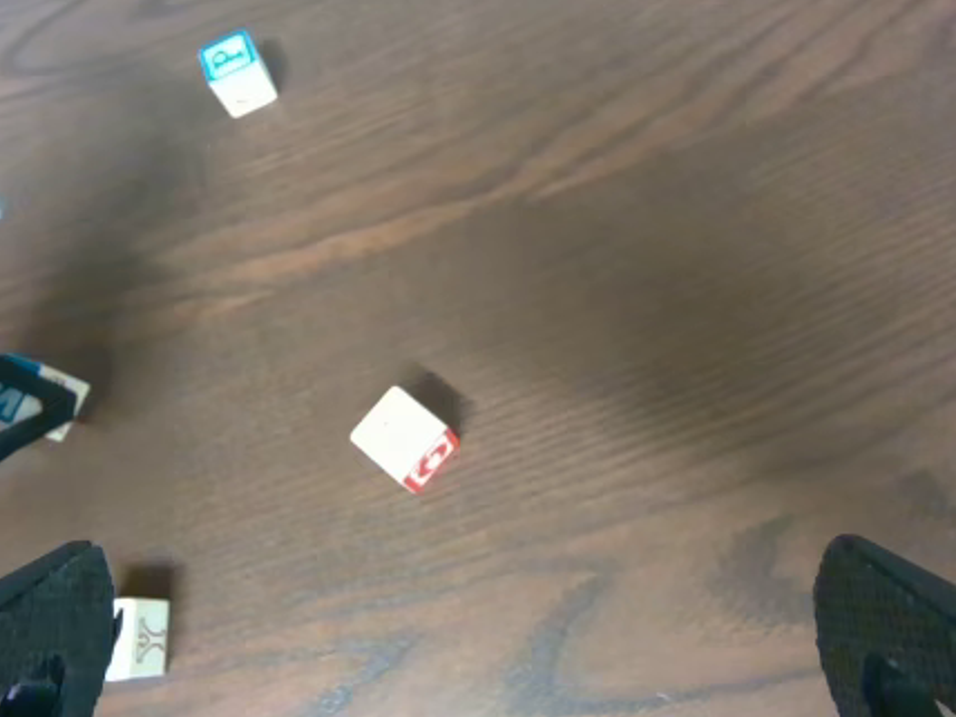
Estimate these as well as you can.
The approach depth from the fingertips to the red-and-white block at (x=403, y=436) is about 0.18m.
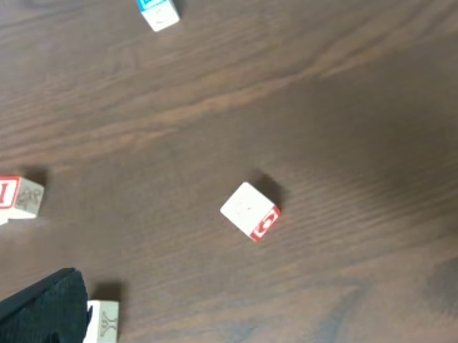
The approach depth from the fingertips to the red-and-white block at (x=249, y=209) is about 0.18m.
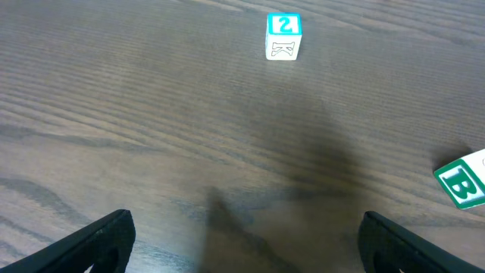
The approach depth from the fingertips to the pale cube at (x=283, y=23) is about 0.17m.
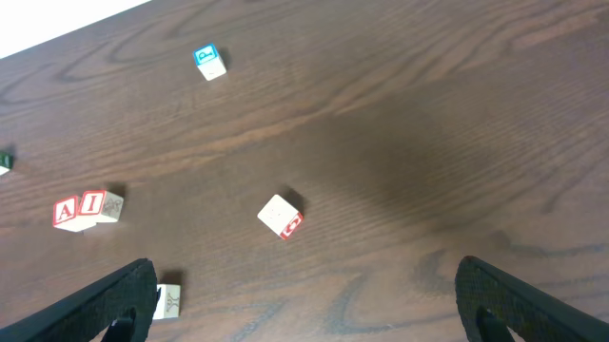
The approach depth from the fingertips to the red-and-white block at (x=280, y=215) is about 0.18m.
